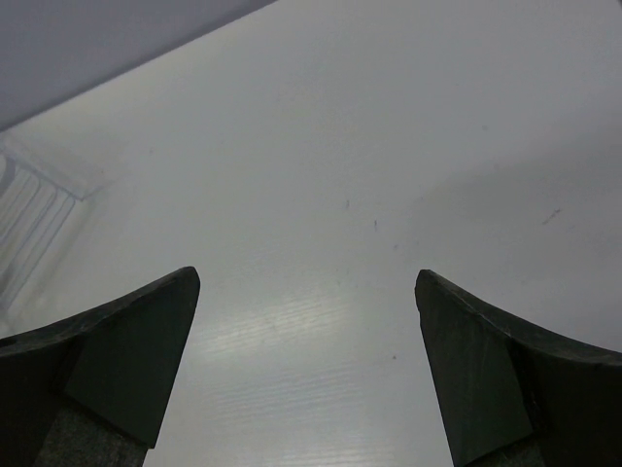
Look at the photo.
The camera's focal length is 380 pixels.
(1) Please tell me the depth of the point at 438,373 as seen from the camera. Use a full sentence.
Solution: In this image, the depth of the point at 438,373 is roughly 0.123 m.
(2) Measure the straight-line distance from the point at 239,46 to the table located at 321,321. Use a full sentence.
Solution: The real-world distance between the point at 239,46 and the table located at 321,321 is approximately 0.357 m.
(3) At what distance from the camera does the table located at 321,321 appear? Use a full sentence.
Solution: Along the camera's viewing axis, the table located at 321,321 is 0.361 m out.
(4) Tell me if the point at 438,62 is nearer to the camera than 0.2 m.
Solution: nope
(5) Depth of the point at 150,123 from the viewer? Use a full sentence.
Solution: Looking through the camera, the point at 150,123 is about 0.501 m away.
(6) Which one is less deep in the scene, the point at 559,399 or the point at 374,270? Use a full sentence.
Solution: Checking the point at 559,399 against the point at 374,270, the one with less depth is the point at 559,399.
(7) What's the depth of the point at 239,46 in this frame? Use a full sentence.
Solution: In this image, the depth of the point at 239,46 is roughly 0.482 m.
